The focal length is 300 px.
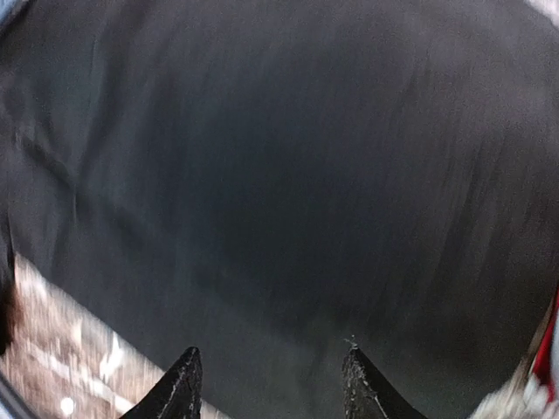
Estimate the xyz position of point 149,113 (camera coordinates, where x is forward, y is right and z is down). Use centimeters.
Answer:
(19.2, -8.6, -6.8)

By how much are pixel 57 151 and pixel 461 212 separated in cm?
30.4

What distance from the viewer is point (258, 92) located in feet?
0.602

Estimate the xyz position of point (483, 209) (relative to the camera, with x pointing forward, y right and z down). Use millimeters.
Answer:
(161, 137, 0)

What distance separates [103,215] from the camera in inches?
7.44

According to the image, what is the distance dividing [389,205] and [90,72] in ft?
0.837

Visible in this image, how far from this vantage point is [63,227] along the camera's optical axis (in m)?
0.193

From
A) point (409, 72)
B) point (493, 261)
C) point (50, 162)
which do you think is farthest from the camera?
point (50, 162)

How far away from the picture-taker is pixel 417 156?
167 mm

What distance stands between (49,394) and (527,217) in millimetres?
413

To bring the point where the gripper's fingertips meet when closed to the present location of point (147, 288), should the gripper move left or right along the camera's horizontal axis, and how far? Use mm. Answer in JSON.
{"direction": "left", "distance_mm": 82}

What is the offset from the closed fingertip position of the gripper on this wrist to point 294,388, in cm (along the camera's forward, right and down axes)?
(6.9, 1.4, 5.8)

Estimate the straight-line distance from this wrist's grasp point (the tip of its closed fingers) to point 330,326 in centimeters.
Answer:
7.9

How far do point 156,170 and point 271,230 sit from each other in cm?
8.5

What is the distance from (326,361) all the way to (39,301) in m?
0.230

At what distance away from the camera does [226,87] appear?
18.6cm

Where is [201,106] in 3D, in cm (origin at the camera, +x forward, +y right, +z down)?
(18.7, -4.7, -6.9)

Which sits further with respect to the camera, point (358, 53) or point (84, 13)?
point (84, 13)

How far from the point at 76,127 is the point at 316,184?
193mm

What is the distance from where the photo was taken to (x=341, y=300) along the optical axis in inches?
6.46

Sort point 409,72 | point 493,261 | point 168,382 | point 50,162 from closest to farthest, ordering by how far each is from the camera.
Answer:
point 168,382, point 493,261, point 409,72, point 50,162

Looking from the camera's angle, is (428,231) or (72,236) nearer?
(428,231)

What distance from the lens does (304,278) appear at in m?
0.168

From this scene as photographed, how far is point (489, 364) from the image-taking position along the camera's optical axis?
146 mm

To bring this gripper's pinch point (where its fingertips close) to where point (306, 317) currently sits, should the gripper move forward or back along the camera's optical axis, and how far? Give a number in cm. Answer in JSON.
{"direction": "forward", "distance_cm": 7.2}

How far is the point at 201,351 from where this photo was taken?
0.172 meters

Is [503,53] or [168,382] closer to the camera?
[168,382]
